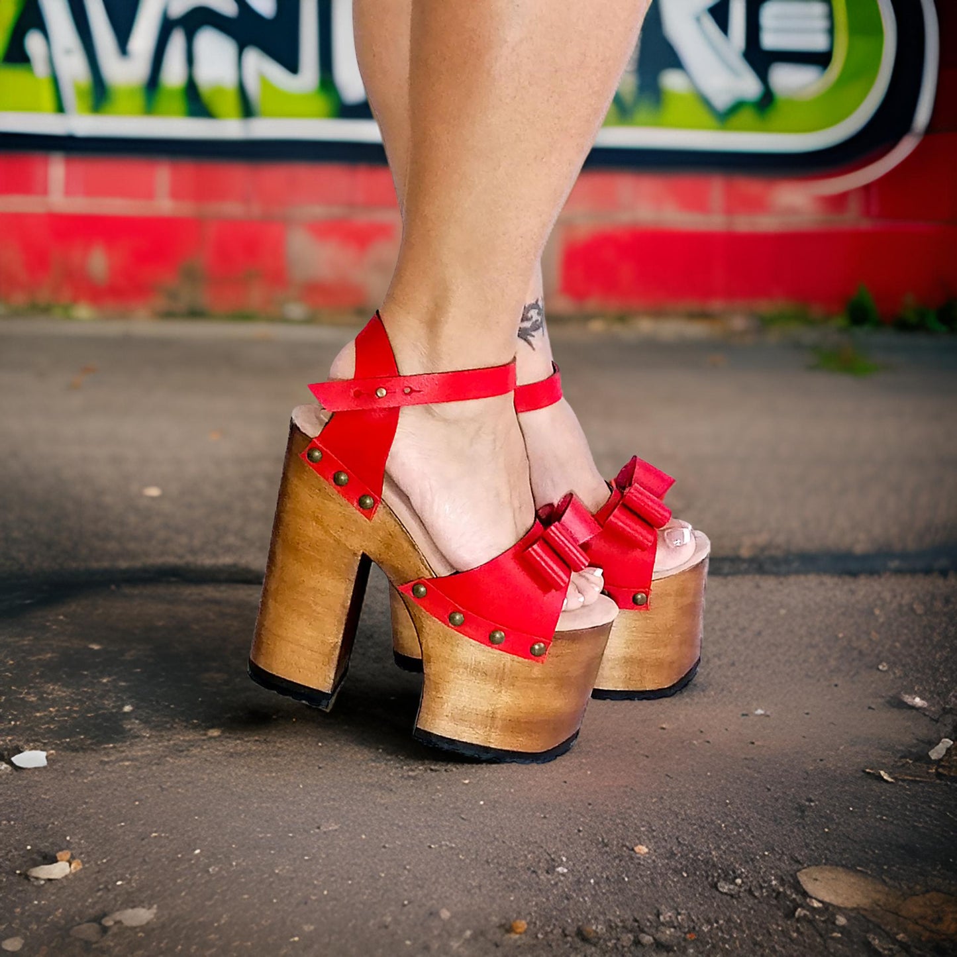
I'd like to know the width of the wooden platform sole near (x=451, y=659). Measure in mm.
100mm
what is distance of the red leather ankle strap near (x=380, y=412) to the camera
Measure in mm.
956mm
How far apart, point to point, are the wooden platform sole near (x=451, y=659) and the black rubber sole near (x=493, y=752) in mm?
59mm
